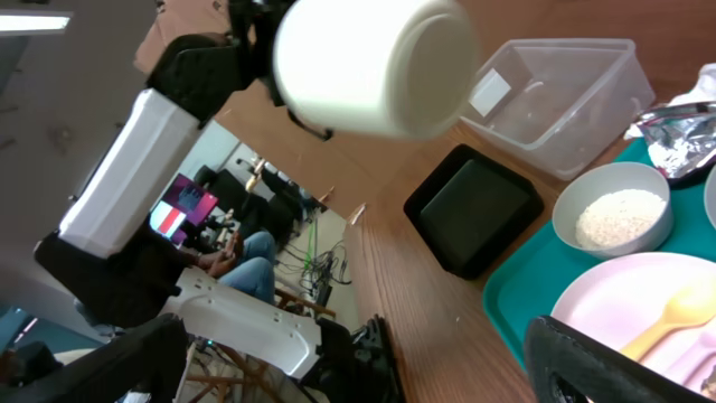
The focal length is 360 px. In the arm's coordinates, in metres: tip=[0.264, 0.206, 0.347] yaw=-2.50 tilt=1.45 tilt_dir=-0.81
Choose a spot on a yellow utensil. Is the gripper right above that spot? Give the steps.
Yellow utensil: at (689, 309)
Where the gripper would land: below the picture
Offset right in the picture ~ 0.083 m
Offset up in the picture ~ 0.155 m
Picture right, in the arm's axes = (cos(yaw), sin(yaw)) = (cos(-2.50), sin(-2.50)) = (-0.801, -0.598)
Picture up, in the arm's axes = (-sin(yaw), cos(yaw)) = (0.598, -0.801)
Move = offset right * picture right + offset up * picture up = 0.083 * (-0.801, -0.598) + 0.155 * (0.598, -0.801) = (0.026, -0.174) m
Goal = tip + move = (0.264, 0.206) + (0.026, -0.174) = (0.290, 0.032) m
Distance to move = sqrt(0.026**2 + (-0.174)**2) = 0.176 m
Lined up (within 0.02 m)? 0.176 >= 0.02, so no
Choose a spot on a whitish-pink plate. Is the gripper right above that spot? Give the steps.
Whitish-pink plate: at (612, 301)
Where the gripper would land: below the picture
Offset right in the picture ~ 0.034 m
Offset up in the picture ~ 0.198 m
Picture right, in the arm's axes = (cos(yaw), sin(yaw)) = (cos(-2.50), sin(-2.50)) = (-0.801, -0.598)
Picture up, in the arm's axes = (-sin(yaw), cos(yaw)) = (0.598, -0.801)
Move = offset right * picture right + offset up * picture up = 0.034 * (-0.801, -0.598) + 0.198 * (0.598, -0.801) = (0.091, -0.179) m
Goal = tip + move = (0.264, 0.206) + (0.091, -0.179) = (0.355, 0.027) m
Distance to move = sqrt(0.091**2 + (-0.179)**2) = 0.201 m
Lined up (within 0.02 m)? 0.201 >= 0.02, so no
